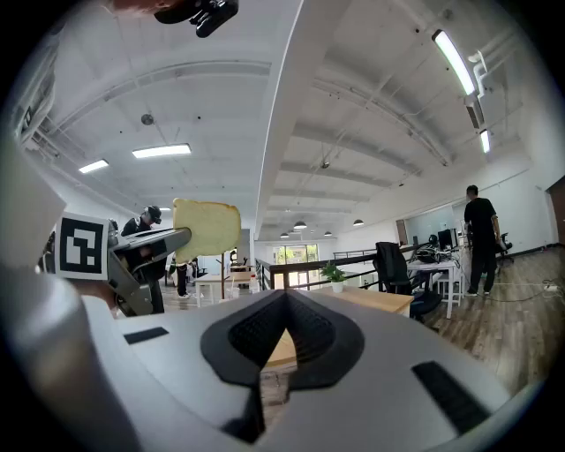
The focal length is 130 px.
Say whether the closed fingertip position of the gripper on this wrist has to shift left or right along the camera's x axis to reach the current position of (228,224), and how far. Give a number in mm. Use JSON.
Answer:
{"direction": "left", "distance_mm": 109}

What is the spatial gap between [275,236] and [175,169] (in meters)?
4.952

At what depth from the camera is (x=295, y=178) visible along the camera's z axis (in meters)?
4.498

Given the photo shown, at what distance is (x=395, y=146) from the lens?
8.846 feet

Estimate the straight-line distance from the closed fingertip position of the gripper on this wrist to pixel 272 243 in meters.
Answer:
6.424

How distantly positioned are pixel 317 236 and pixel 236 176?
4867 mm

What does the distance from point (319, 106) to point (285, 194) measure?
11.422 feet

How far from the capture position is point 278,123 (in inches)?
36.98

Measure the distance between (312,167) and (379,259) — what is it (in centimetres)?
340.9

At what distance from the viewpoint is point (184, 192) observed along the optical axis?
4514 millimetres

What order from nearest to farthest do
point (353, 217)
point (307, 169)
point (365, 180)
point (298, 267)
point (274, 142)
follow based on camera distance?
point (274, 142), point (298, 267), point (307, 169), point (365, 180), point (353, 217)

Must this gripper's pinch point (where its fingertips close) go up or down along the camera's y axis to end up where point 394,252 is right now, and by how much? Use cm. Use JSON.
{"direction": "down", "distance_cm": 30.7}

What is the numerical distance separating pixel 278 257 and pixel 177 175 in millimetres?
5245

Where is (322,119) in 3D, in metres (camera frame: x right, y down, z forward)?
(0.746, -2.124, 2.222)

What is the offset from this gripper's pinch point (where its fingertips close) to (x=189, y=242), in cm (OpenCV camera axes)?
(-16.1, -2.3, 9.6)

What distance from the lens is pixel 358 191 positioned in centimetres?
552.0

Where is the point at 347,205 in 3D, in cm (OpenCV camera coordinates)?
(333.1, -106.6, 677.0)

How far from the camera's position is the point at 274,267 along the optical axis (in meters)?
1.281

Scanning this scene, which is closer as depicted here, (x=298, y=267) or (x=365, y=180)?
(x=298, y=267)

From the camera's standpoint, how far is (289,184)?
190.15 inches

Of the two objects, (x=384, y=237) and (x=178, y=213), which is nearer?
(x=178, y=213)

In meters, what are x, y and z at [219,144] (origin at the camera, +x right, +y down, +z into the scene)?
(-1.579, -1.927, 2.705)

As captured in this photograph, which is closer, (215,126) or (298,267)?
(298,267)

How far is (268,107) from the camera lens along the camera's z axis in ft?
6.204

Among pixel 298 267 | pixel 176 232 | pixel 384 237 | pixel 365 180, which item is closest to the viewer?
pixel 176 232

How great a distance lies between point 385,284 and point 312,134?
9.896ft

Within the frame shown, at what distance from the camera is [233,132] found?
2.443 m
